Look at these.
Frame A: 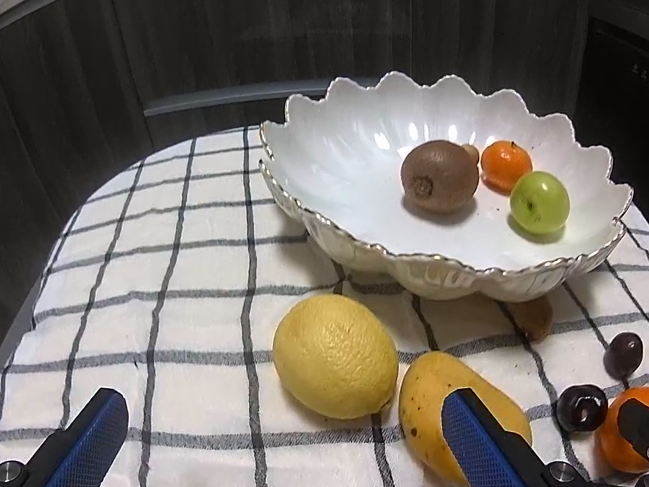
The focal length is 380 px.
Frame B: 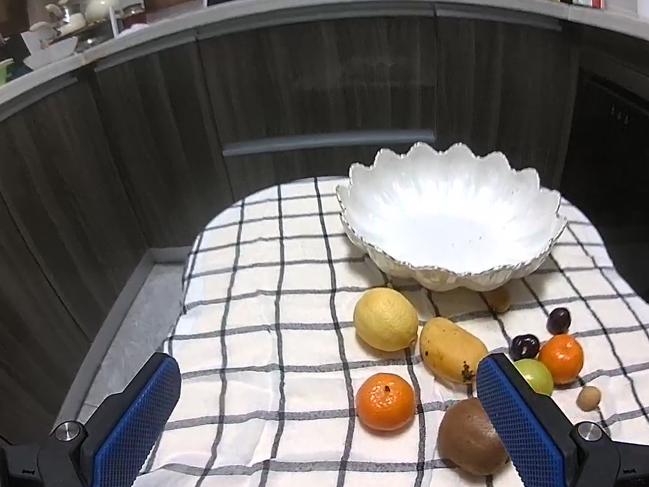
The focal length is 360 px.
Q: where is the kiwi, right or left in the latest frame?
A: right
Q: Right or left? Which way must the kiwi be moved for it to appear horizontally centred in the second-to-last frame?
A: left
